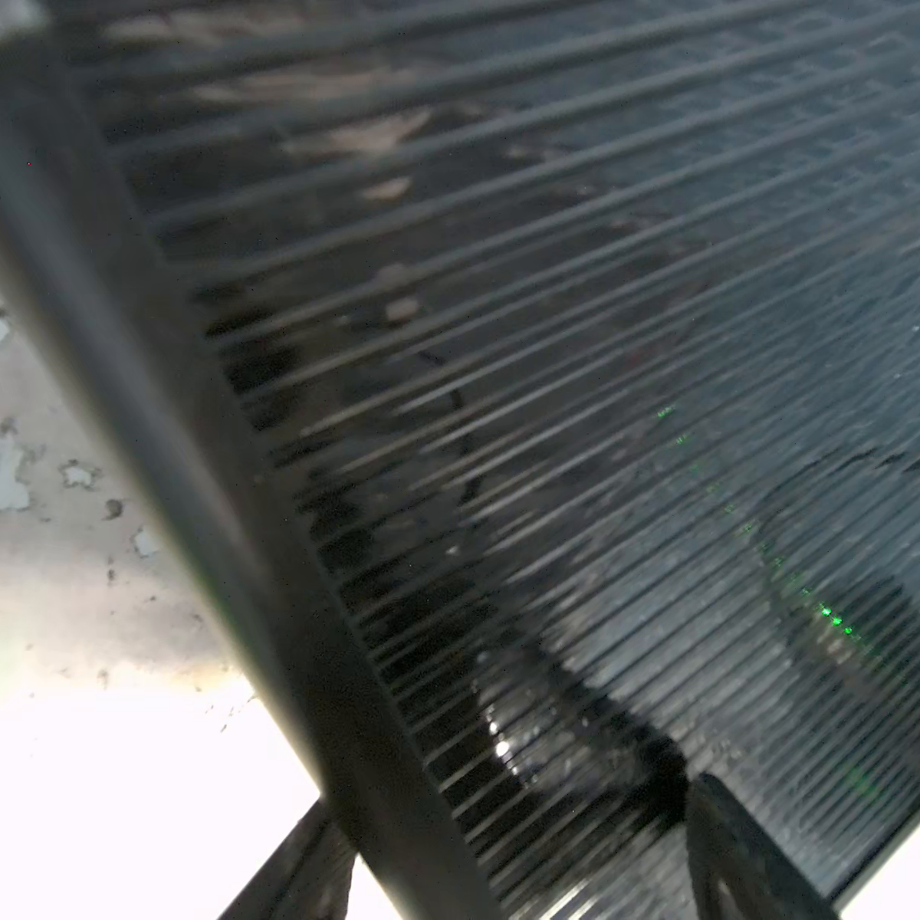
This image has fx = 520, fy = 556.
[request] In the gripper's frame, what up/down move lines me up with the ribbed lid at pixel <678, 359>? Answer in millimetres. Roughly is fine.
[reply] Up by 67 millimeters.
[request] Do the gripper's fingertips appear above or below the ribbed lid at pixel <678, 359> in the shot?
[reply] Below.
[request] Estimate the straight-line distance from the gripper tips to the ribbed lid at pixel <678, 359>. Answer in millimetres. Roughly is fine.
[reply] Approximately 72 millimeters.
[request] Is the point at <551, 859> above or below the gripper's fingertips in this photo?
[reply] Below.
